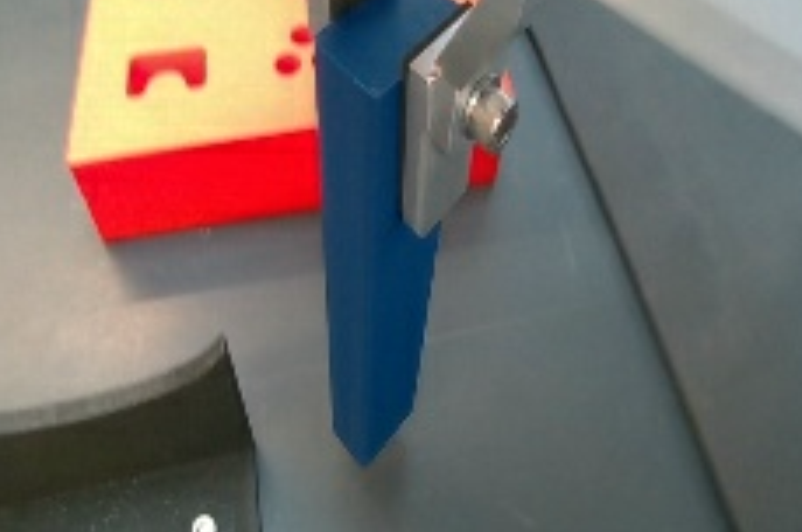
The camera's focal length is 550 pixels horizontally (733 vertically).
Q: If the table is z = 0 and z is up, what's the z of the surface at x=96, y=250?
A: 0.000 m
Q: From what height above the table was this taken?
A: 0.248 m
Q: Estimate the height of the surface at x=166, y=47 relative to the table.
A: 0.050 m
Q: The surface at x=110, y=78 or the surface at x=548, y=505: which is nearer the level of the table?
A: the surface at x=548, y=505
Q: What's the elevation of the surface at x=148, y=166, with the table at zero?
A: 0.042 m
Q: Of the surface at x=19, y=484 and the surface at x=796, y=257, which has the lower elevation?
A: the surface at x=19, y=484
